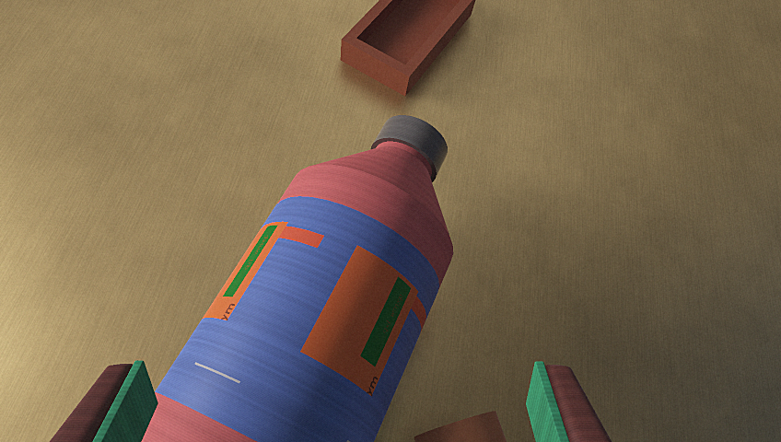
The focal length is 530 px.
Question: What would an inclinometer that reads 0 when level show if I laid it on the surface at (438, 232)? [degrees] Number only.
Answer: 49

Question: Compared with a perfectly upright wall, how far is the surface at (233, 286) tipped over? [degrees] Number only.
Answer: 40

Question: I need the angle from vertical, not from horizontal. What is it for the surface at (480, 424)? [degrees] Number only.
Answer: 72

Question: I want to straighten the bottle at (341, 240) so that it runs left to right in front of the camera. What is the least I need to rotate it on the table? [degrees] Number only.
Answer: 66

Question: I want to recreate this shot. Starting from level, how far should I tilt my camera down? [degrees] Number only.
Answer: 62

